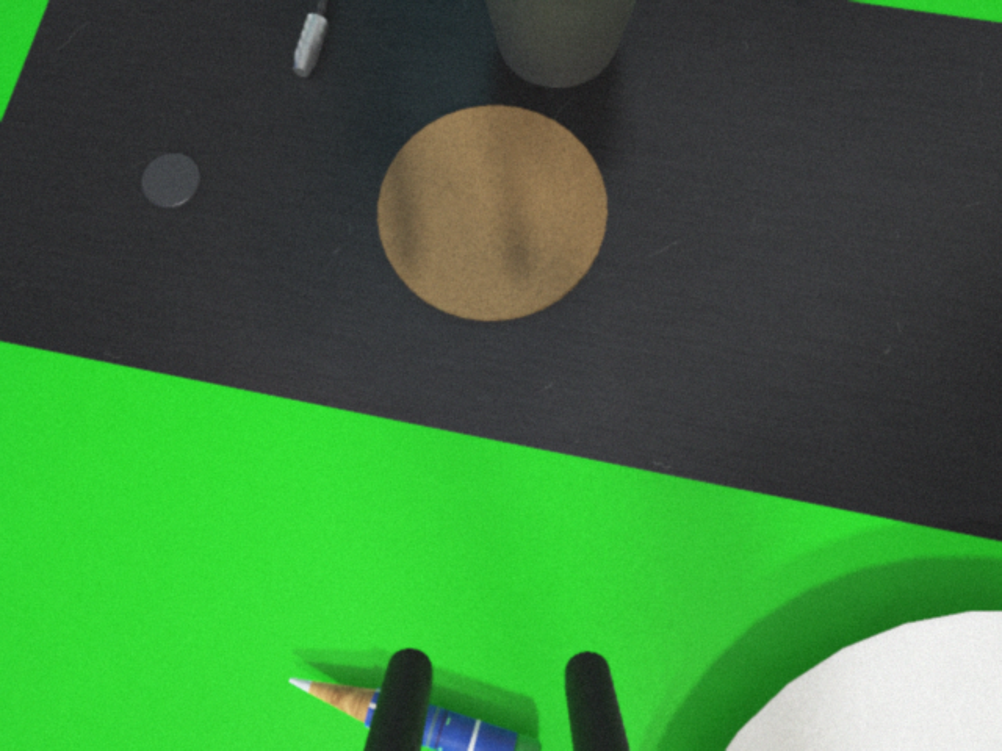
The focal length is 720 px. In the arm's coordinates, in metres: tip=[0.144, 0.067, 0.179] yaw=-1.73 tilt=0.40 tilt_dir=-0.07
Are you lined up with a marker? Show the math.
Marker: at (439, 723)
Going straight down, the gripper lands at: (510, 622)
Gap right in the image ≈ -0.023 m
Gap up in the image ≈ -0.032 m
Image right, in the arm's axes = (cos(yaw), sin(yaw)) = (cos(-1.73), sin(-1.73)) = (-0.159, -0.987)
Image up, in the arm's axes = (-sin(yaw), cos(yaw)) = (0.987, -0.159)
Move = gap right × image right + gap up × image up = -0.023 × (-0.159, -0.987) + (-0.032) × (0.987, -0.159) = (-0.028, 0.028) m
Goal = tip + move = (0.144, 0.067) + (-0.028, 0.028) = (0.116, 0.095) m
Distance to move = √((-0.028)² + 0.028²) = 0.040 m
Lined up (within 0.02 m)? 0.040 ≥ 0.02, so no
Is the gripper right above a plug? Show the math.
Plug: at (310, 39)
Going straight down, the gripper lands at: (510, 622)
Gap right in the image ≈ -0.089 m
Gap up in the image ≈ 0.241 m
Image right, in the arm's axes = (cos(yaw), sin(yaw)) = (cos(-1.73), sin(-1.73)) = (-0.159, -0.987)
Image up, in the arm's axes = (-sin(yaw), cos(yaw)) = (0.987, -0.159)
Move = gap right × image right + gap up × image up = -0.089 × (-0.159, -0.987) + 0.241 × (0.987, -0.159) = (0.252, 0.050) m
Goal = tip + move = (0.144, 0.067) + (0.252, 0.050) = (0.396, 0.117) m
Distance to move = √(0.252² + 0.050²) = 0.257 m
Lined up (within 0.02 m)? 0.257 ≥ 0.02, so no
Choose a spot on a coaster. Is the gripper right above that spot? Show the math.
Coaster: at (492, 213)
Going straight down, the gripper lands at: (510, 622)
Gap right in the image ≈ -0.009 m
Gap up in the image ≈ 0.162 m
Image right, in the arm's axes = (cos(yaw), sin(yaw)) = (cos(-1.73), sin(-1.73)) = (-0.159, -0.987)
Image up, in the arm's axes = (-sin(yaw), cos(yaw)) = (0.987, -0.159)
Move = gap right × image right + gap up × image up = -0.009 × (-0.159, -0.987) + 0.162 × (0.987, -0.159) = (0.161, -0.017) m
Goal = tip + move = (0.144, 0.067) + (0.161, -0.017) = (0.305, 0.050) m
Distance to move = √(0.161² + (-0.017)²) = 0.162 m
Lined up (within 0.02 m)? 0.162 ≥ 0.02, so no
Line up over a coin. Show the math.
Coin: at (171, 180)
Going straight down, the gripper lands at: (510, 622)
Gap right in the image ≈ -0.147 m
Gap up in the image ≈ 0.178 m
Image right, in the arm's axes = (cos(yaw), sin(yaw)) = (cos(-1.73), sin(-1.73)) = (-0.159, -0.987)
Image up, in the arm's axes = (-sin(yaw), cos(yaw)) = (0.987, -0.159)
Move = gap right × image right + gap up × image up = -0.147 × (-0.159, -0.987) + 0.178 × (0.987, -0.159) = (0.199, 0.117) m
Goal = tip + move = (0.144, 0.067) + (0.199, 0.117) = (0.343, 0.184) m
Distance to move = √(0.199² + 0.117²) = 0.231 m
Lined up already (within 0.02 m)? 0.231 ≥ 0.02, so no
